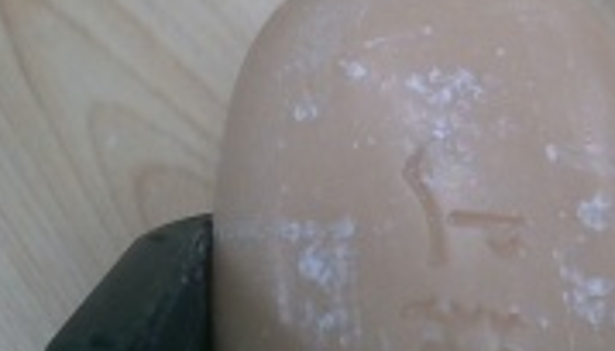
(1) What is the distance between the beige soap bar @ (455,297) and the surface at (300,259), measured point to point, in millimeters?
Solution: 15 mm
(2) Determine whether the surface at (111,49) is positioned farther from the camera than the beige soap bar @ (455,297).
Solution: Yes
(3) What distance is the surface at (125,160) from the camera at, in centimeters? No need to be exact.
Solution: 14 cm
